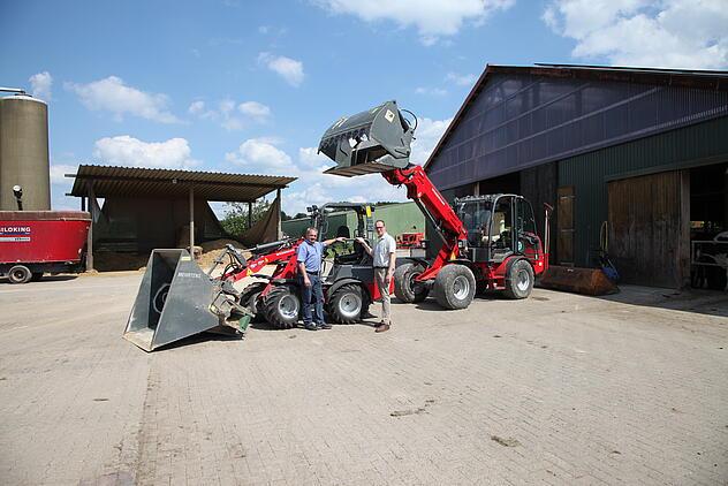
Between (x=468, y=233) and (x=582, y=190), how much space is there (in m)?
5.90

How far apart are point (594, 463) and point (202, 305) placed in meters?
5.52

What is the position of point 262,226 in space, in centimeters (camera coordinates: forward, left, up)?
(2730, 578, 95)

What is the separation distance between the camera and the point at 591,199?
1544 cm

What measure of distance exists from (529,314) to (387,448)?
22.8 ft

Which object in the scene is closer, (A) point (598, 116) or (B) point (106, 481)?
(B) point (106, 481)

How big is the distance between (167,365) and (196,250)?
2052 centimetres

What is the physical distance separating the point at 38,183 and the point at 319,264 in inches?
816

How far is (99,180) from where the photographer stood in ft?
75.1

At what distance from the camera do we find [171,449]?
383 cm

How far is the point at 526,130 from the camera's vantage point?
60.6 ft

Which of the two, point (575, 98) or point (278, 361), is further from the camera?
point (575, 98)

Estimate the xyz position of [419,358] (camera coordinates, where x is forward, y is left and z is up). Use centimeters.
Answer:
(649, -75, -156)

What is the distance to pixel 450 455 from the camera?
366 cm

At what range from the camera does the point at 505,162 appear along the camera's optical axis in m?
20.0

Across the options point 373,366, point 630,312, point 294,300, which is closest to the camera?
point 373,366

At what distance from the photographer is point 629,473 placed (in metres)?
3.35

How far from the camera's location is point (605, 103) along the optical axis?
14.6 metres

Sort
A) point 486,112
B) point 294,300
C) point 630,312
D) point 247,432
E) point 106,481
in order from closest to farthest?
point 106,481 < point 247,432 < point 294,300 < point 630,312 < point 486,112

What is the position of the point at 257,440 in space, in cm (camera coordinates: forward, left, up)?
(397, 88, -163)

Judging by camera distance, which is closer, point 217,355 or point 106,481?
point 106,481

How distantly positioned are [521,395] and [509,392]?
0.14 m

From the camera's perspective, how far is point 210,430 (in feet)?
13.8
